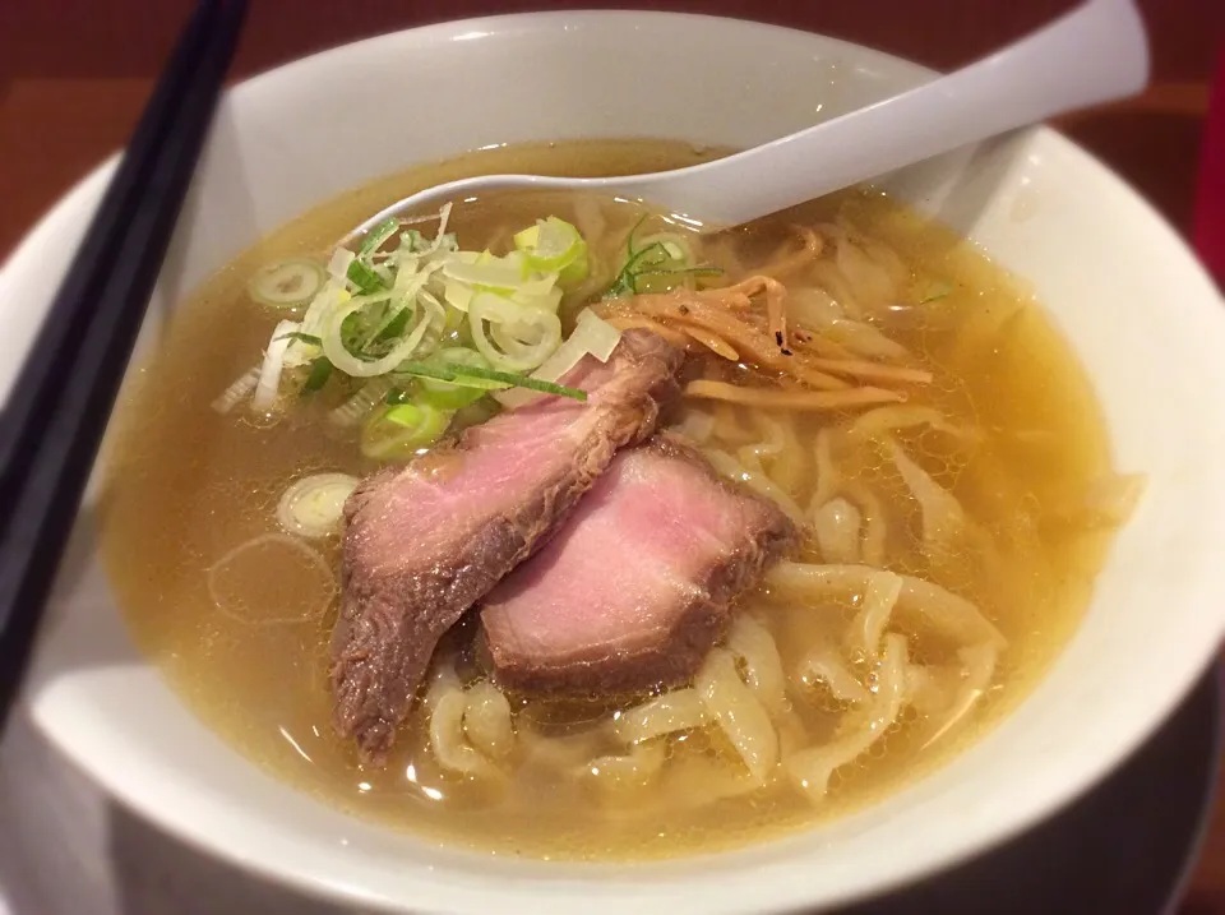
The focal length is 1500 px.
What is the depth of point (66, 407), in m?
0.211
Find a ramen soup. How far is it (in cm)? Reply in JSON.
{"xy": [609, 509], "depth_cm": 23.4}
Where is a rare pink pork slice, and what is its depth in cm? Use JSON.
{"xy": [474, 526], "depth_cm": 22.6}
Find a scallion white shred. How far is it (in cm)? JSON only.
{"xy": [273, 366], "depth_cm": 26.1}
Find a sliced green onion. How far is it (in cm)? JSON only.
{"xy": [489, 377], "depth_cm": 24.5}
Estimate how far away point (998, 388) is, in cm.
26.0
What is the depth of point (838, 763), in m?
0.214
